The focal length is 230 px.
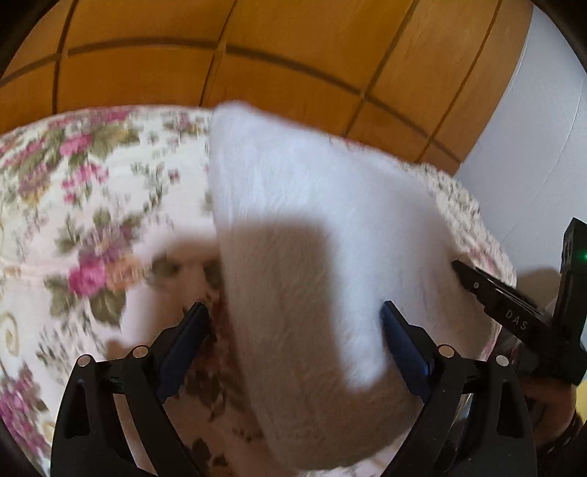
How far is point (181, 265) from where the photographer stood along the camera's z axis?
12.5 centimetres

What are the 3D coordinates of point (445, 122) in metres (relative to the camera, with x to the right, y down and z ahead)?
(0.569, -0.468, 0.623)

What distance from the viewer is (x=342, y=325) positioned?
0.109m

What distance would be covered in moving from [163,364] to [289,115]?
55.2cm

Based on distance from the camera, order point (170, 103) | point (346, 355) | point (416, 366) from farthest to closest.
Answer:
point (170, 103) → point (346, 355) → point (416, 366)

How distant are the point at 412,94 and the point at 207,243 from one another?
2.370 feet

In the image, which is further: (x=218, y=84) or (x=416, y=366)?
(x=218, y=84)

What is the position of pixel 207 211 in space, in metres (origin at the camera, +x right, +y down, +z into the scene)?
(-0.068, -0.027, 0.164)

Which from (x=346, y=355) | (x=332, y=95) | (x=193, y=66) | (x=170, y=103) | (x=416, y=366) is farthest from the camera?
(x=332, y=95)

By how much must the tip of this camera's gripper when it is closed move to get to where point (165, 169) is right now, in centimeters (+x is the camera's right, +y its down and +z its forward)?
(-12.4, -10.8, 5.1)

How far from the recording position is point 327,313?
112 millimetres

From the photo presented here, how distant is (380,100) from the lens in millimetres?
509

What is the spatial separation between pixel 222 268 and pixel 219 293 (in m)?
0.018

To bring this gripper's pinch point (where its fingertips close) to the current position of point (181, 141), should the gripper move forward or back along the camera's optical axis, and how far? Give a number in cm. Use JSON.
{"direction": "forward", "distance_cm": 9.0}

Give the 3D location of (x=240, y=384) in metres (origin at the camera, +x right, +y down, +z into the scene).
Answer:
(-0.026, 0.067, 0.092)

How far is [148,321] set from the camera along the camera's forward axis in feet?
0.308

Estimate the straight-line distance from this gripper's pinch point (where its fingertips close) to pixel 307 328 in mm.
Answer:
26

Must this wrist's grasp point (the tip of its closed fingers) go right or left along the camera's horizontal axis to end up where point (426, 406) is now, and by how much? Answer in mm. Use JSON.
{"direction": "right", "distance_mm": 39}

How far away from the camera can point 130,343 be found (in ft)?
0.267

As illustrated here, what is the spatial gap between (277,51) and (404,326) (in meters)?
0.523

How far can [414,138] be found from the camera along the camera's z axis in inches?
25.61

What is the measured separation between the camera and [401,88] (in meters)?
0.486

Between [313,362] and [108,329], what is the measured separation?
10.6 centimetres

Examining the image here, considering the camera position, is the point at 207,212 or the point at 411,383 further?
the point at 207,212

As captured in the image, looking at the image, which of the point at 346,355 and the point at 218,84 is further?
the point at 218,84

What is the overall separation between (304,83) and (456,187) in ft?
2.132

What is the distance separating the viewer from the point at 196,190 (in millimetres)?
176
